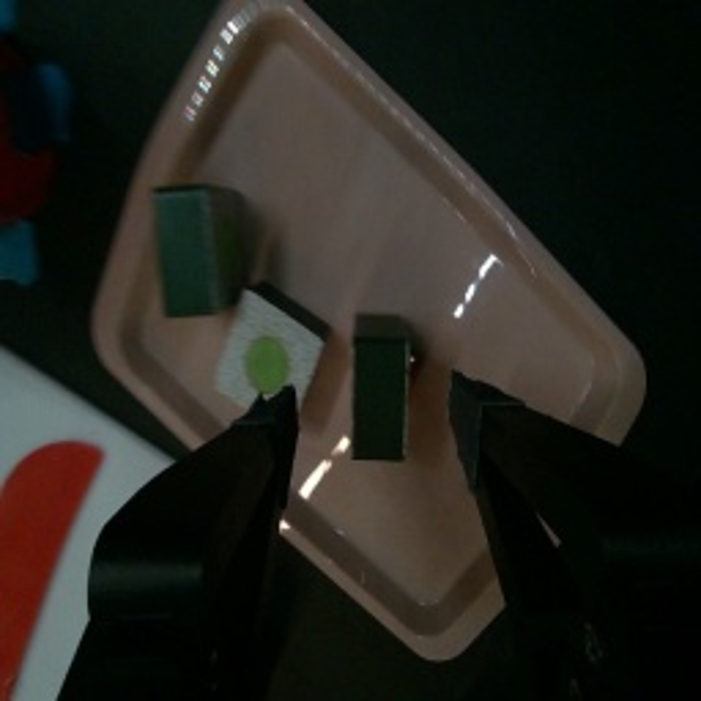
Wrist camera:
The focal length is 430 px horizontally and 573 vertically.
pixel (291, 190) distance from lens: 223 millimeters
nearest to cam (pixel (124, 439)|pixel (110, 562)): pixel (110, 562)
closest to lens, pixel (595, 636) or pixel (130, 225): pixel (595, 636)
